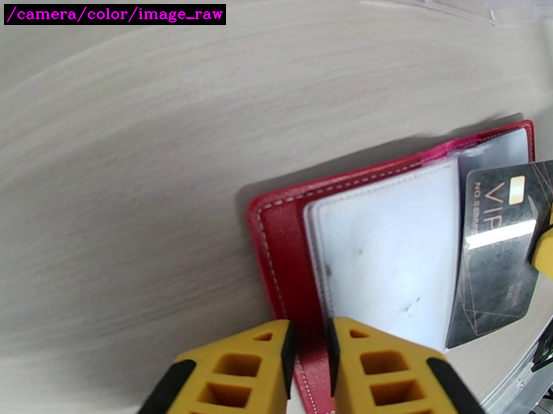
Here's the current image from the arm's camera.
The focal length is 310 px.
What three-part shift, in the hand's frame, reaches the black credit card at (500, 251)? Right 83 mm, up 11 mm, forward 25 mm.
